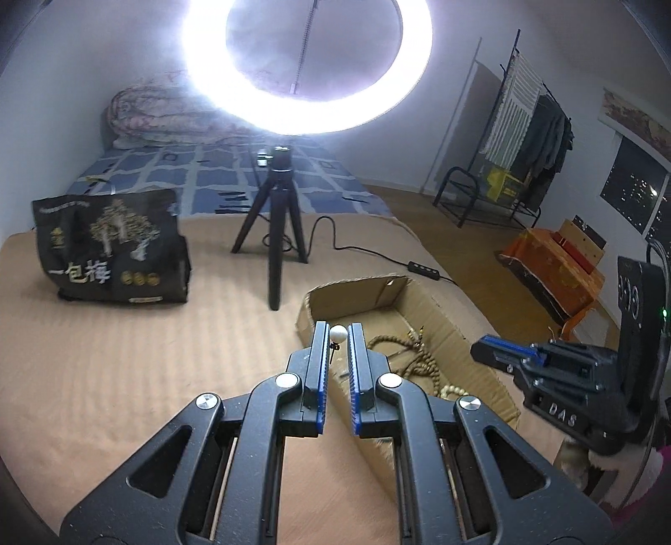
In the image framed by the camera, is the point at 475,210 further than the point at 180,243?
Yes

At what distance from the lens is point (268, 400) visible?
0.220ft

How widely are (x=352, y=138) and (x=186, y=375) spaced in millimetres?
1687

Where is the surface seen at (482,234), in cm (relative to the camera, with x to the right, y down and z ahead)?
(115.1, -23.8, 179.6)

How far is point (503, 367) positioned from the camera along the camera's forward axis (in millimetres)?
142

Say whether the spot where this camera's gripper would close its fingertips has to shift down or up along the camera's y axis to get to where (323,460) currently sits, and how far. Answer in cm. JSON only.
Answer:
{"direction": "down", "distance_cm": 15.1}

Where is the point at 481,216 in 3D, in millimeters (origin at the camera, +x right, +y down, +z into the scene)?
(1353, -445, 2108)

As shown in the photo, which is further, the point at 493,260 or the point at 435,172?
the point at 435,172

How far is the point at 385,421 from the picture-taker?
65mm

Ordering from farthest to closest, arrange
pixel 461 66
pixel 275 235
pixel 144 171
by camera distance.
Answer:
1. pixel 461 66
2. pixel 144 171
3. pixel 275 235

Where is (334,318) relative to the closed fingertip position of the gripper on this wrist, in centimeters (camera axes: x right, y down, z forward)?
(-0.3, 3.6, 20.2)

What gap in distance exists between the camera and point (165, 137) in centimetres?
73.7

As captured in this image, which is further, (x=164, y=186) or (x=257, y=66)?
(x=164, y=186)

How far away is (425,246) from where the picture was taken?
4.430 feet

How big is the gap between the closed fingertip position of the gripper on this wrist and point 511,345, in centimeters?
14.0

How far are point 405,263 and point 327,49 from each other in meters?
0.410

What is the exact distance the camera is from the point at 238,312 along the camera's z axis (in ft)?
1.021

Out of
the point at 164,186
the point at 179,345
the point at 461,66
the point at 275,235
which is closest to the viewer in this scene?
the point at 179,345

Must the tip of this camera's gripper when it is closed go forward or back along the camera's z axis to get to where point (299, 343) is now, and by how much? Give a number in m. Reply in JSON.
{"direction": "forward", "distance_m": 0.170}

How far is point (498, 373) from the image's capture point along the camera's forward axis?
0.325 meters

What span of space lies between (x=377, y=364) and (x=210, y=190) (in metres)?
0.612

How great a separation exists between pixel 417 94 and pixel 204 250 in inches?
71.20

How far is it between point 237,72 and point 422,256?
498mm

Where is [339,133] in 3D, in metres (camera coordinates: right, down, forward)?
(0.023, -0.850, 1.524)

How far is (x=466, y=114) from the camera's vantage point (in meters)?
1.708

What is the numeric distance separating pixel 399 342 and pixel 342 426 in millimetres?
138

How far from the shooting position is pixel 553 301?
1142 millimetres
